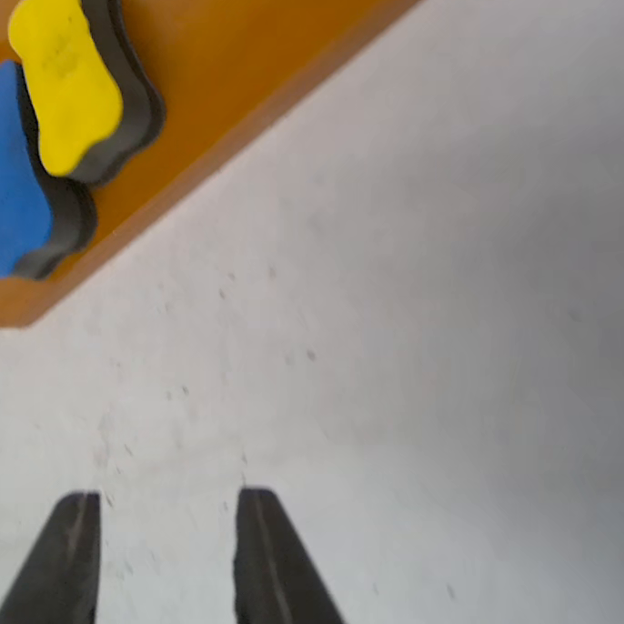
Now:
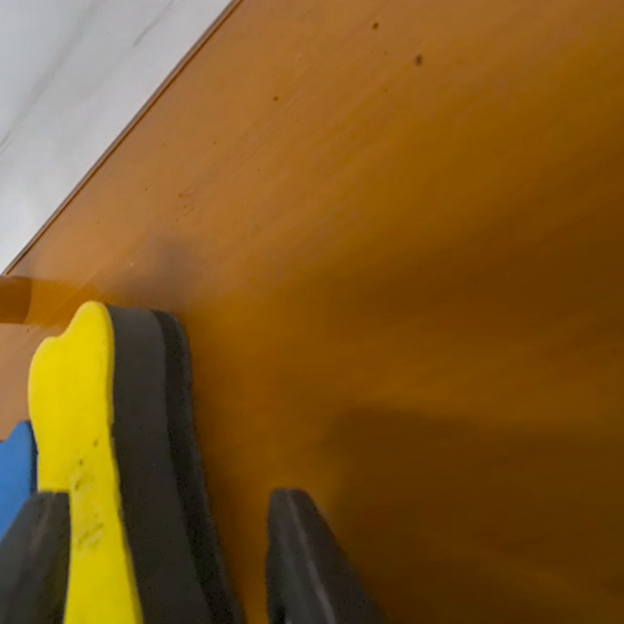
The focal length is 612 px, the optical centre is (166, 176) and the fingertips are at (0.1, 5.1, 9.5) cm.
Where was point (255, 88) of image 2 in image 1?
out of view
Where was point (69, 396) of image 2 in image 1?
[45, 11]
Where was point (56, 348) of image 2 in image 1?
out of view
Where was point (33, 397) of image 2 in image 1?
[13, 36]
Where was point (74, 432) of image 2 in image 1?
[52, 24]
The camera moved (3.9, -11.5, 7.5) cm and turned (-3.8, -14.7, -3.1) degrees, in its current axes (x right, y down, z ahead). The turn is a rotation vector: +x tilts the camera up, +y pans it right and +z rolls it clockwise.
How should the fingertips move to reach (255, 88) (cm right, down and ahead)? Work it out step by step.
Match in image 1: out of view, so can't triangulate
Depth by eye ~ 13.9 cm
Right of the camera = (x - centre x) * depth / focal length = (255 - 166) * 13.9 / 612 = 2.0 cm
Down from the camera = (y - centre y) * depth / focal length = (88 - 176) * 13.9 / 612 = -2.0 cm
From the fingertips = (right, down, depth) - fingertips = (2.0, -2.0, 13.9) - (0.1, 5.1, 9.5) = (1.9, -7.1, 4.4) cm
Between the fingers? no
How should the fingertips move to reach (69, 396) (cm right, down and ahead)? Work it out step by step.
Match in image 1: (45, 11)
Lens distortion: small, but non-square pixels can throw off triangulation
Depth by eye ~ 13.6 cm
Right of the camera ~ -2.1 cm
Down from the camera ~ 4.6 cm
From the fingertips = (right, down, depth) - fingertips = (-2.1, 4.6, 13.6) - (0.1, 5.1, 9.5) = (-2.2, -0.5, 4.1) cm
Between the fingers? no
